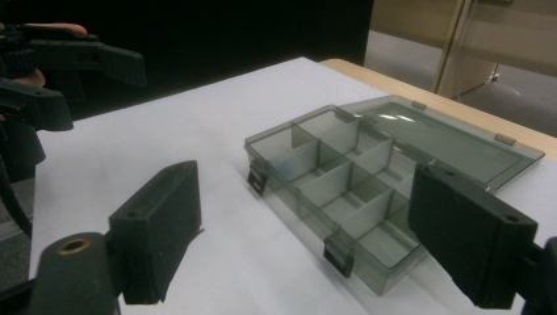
Q: How much more distant than the spot at (75, 188) is the spot at (507, 113)? I need it in millimeters.
A: Around 1277 mm
Q: Estimate the distance from the camera to the spot at (129, 166). I need it in millimeters.
A: Around 357 mm
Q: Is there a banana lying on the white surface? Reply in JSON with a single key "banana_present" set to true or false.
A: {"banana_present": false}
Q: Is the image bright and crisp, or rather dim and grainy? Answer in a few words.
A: Rather dim and grainy.
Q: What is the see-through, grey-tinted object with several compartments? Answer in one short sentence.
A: It is a plastic organizer box with dividers and a hinged lid.
